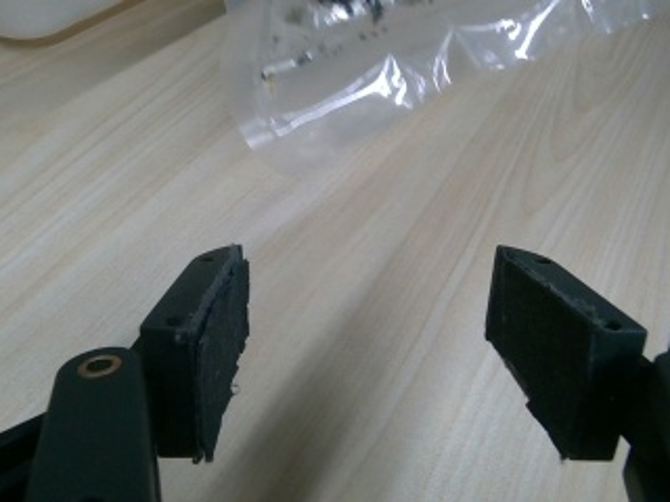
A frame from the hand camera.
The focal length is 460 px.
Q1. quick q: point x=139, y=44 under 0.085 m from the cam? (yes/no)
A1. No

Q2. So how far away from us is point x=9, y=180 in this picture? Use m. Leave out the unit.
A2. 0.155

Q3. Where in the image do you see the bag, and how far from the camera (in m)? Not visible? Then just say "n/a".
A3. x=356, y=72, 0.217 m

